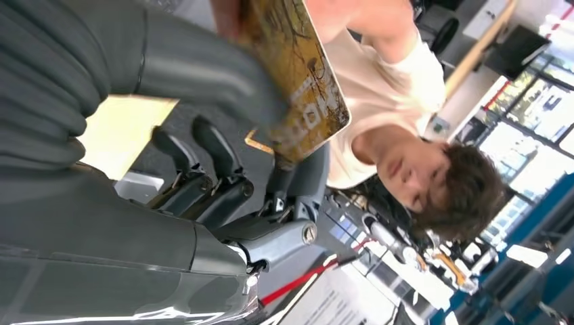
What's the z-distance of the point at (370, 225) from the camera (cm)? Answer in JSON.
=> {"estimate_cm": 190}
